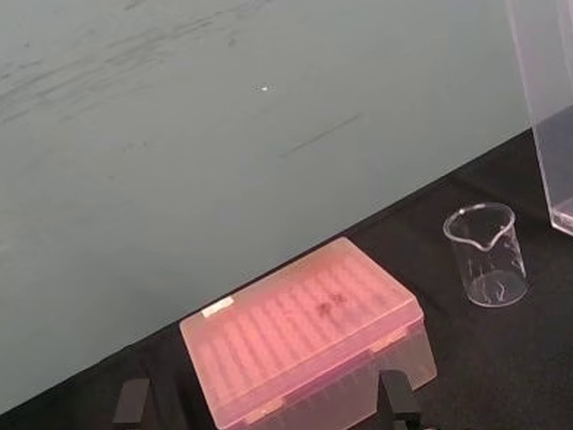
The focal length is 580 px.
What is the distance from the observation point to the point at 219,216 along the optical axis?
27.47 inches

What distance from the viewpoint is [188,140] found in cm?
64.9

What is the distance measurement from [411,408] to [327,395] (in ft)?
0.442

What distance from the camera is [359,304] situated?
0.305 m

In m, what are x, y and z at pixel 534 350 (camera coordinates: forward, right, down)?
(0.305, 0.124, 0.067)

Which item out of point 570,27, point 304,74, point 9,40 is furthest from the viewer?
point 304,74

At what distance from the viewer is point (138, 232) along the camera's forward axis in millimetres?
667

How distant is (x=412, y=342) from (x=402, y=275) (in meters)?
0.110

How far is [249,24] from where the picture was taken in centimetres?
62.8

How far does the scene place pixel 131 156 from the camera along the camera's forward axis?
0.631m

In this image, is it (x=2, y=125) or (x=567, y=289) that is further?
(x=2, y=125)

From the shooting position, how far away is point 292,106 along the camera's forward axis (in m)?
0.681

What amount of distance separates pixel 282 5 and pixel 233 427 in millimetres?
486

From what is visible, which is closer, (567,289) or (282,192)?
(567,289)

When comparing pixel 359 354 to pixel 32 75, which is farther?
pixel 32 75

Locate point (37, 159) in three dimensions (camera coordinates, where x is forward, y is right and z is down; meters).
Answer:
(0.594, -0.263, -0.058)

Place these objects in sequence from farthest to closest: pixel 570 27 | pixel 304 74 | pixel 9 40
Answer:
1. pixel 304 74
2. pixel 9 40
3. pixel 570 27

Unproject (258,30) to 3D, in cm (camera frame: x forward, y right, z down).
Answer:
(63.5, -3.1, -20.5)

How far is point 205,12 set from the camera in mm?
607

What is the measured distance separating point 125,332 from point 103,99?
0.287m

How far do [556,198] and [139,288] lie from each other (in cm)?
48.4

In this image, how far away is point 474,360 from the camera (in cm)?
31.7

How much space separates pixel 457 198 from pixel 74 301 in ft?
1.476
